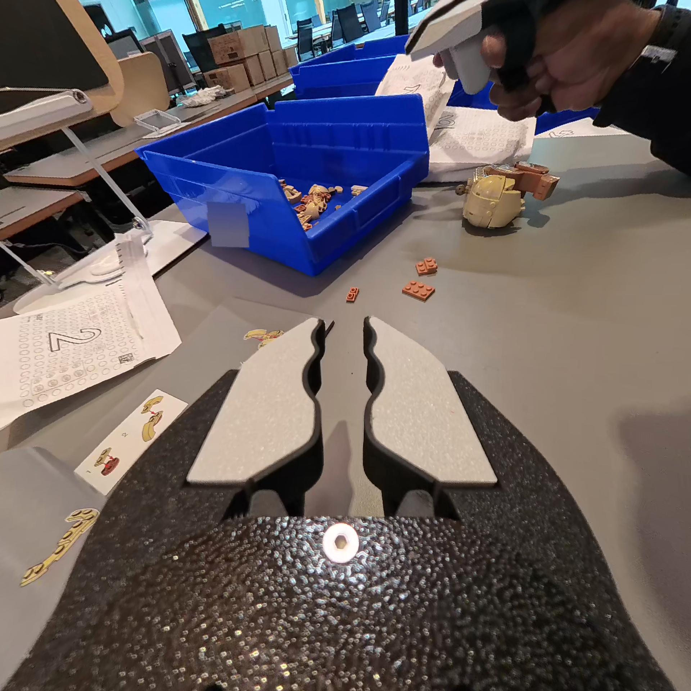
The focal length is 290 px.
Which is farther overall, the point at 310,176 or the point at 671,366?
the point at 310,176

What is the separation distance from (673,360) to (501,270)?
12.7 cm

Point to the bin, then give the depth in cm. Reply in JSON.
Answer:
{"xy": [231, 179], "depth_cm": 25.6}

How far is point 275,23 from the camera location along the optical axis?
481.2 cm

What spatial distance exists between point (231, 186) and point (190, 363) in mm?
164

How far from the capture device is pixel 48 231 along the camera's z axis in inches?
47.55

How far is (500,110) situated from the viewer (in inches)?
11.89

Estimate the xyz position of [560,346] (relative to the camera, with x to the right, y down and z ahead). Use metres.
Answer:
(0.147, 0.001, 0.198)

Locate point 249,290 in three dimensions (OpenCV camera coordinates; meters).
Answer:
(-0.101, -0.058, 0.306)

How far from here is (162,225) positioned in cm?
45.8

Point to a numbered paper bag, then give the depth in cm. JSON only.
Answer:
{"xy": [75, 344], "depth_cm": 27.9}

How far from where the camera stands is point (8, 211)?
46.86 inches

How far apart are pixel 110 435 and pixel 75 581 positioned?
0.207m

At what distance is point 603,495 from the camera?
0.141m

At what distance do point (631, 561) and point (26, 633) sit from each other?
24.8 centimetres

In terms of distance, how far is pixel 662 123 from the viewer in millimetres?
260

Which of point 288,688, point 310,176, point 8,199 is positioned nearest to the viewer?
point 288,688

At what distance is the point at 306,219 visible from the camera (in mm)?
371

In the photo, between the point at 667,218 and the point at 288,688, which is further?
the point at 667,218
